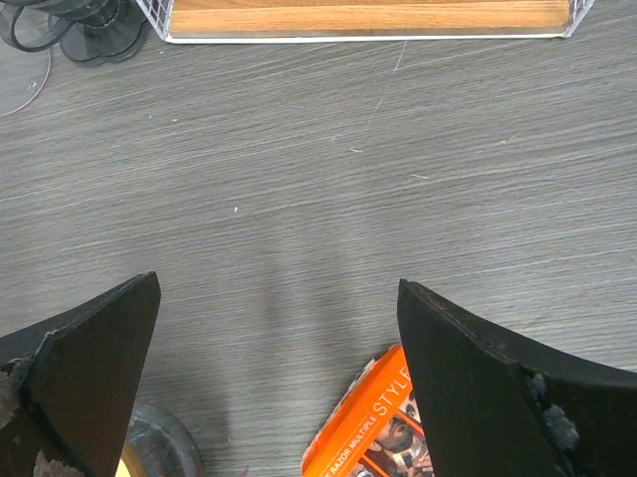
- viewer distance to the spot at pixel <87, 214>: 0.321 m
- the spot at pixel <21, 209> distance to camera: 0.328 m
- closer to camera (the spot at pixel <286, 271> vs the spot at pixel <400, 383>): The spot at pixel <400, 383>
